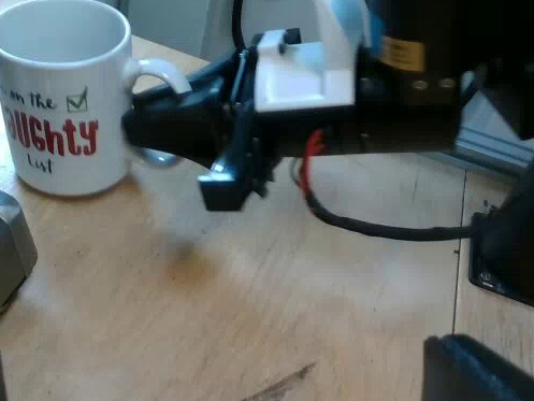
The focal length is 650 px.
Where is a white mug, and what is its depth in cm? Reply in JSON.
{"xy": [59, 98], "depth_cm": 36.0}
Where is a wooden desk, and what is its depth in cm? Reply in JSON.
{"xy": [204, 312], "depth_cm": 37.8}
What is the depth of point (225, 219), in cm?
44.1
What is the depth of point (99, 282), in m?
0.380
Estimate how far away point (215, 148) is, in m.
0.369
